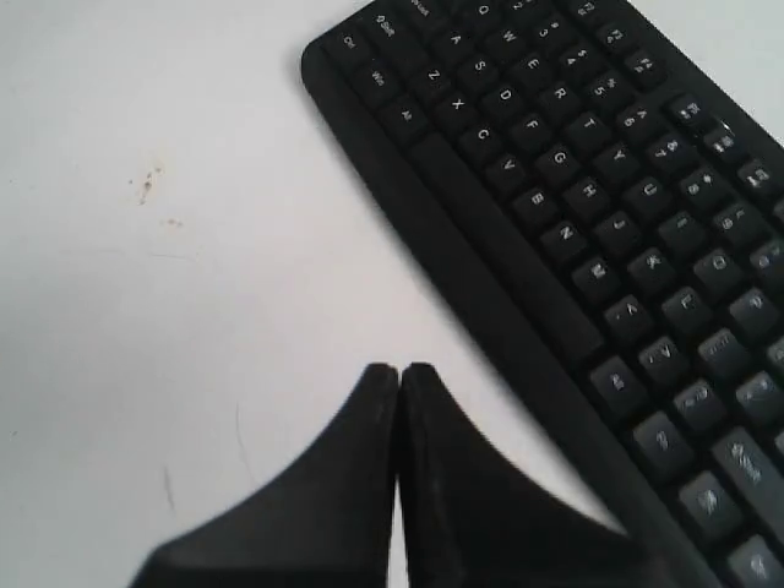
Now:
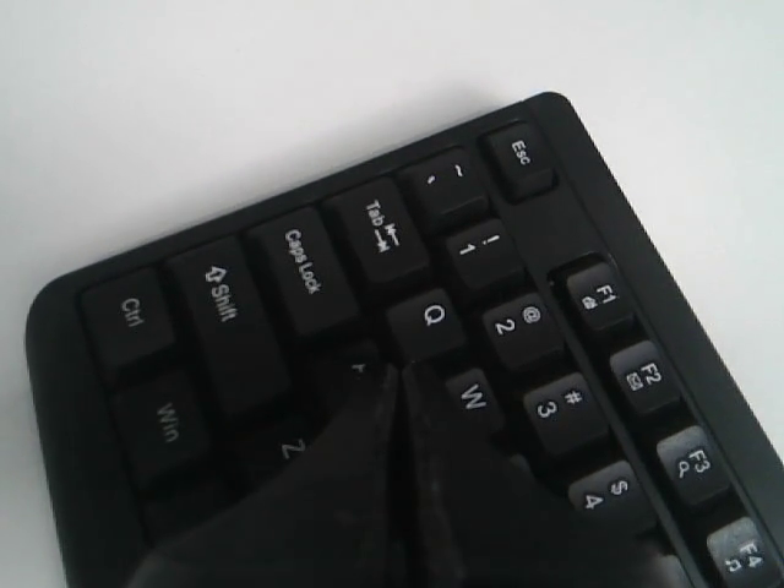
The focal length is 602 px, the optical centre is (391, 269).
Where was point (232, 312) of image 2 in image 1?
[392, 32]
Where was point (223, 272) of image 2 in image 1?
[384, 17]
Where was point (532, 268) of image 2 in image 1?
out of view
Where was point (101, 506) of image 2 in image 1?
[357, 119]
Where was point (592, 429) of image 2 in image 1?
[567, 35]
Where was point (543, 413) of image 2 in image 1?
[544, 34]
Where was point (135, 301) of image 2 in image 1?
[349, 38]
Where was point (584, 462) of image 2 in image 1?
[567, 49]
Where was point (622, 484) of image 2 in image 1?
[585, 52]
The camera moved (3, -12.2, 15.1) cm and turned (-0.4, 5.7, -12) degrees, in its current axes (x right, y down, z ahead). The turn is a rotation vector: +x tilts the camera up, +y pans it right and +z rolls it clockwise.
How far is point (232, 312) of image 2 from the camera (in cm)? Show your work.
Same point in image 1: (392, 32)
Lens distortion: small
With the camera's turn undone = (392, 32) rotated by (0.4, -5.7, 12) degrees = (382, 26)
Shift in y = 26 - 312 = -286 px
Pixels from centre = 26 - 269 = -243 px
Depth = (focal length * move down - pixels from centre * move ahead) / shift = (602 * (-12.2) - (-243) * 15.1) / (-286) = (-7344.4 - (-3669.3)) / (-286) = -3675.1 / (-286) = 12.8 cm
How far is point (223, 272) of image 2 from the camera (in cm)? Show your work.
Same point in image 1: (384, 17)
Lens distortion: small
With the camera's turn undone = (384, 17) rotated by (0.4, -5.7, 12) degrees = (378, 9)
Shift in y = 9 - 272 = -263 px
Pixels from centre = 9 - 269 = -260 px
Depth = (focal length * move down - pixels from centre * move ahead) / shift = (602 * (-12.2) - (-260) * 15.1) / (-263) = (-7344.4 - (-3926)) / (-263) = -3418.4 / (-263) = 13.0 cm
